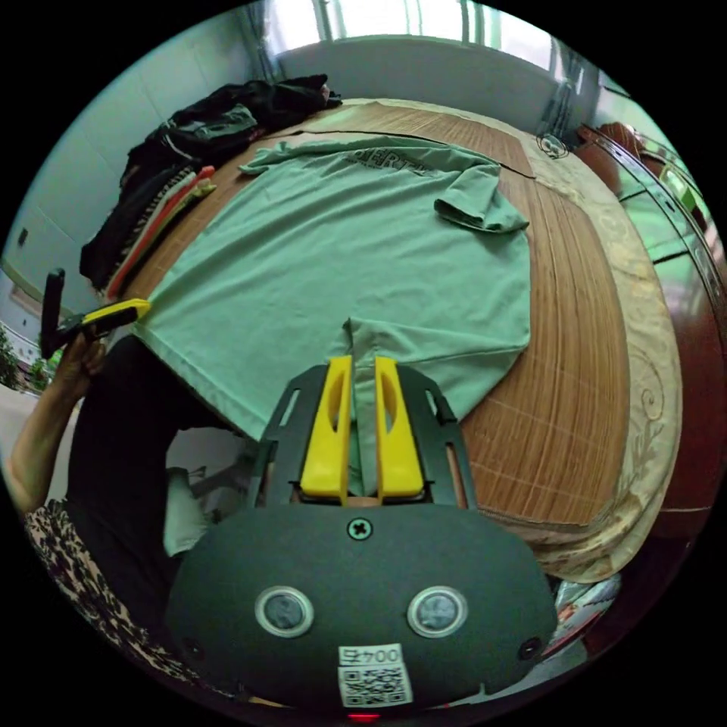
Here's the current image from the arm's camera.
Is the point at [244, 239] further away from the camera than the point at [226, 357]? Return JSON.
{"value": true}
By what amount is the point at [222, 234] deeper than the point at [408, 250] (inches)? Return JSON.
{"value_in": 1.5}
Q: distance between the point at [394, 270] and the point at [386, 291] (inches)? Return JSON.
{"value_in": 1.3}
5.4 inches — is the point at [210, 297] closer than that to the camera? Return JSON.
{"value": false}
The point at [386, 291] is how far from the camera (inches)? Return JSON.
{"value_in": 8.7}
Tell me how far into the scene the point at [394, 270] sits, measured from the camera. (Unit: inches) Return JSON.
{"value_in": 9.0}
